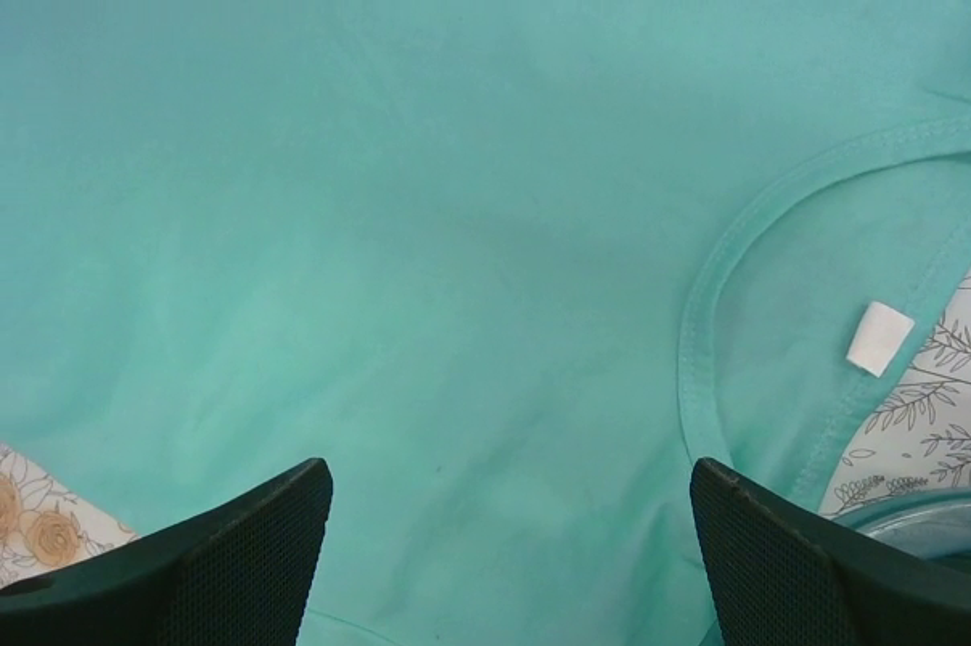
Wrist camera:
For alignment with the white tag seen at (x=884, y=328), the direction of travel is right.
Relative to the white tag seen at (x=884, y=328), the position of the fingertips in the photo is lower.
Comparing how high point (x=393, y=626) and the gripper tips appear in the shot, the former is lower.
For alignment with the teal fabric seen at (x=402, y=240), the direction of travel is left.
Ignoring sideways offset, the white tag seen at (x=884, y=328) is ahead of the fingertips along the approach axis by 9.4 cm.
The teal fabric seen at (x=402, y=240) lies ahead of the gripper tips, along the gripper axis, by 14.4 cm.
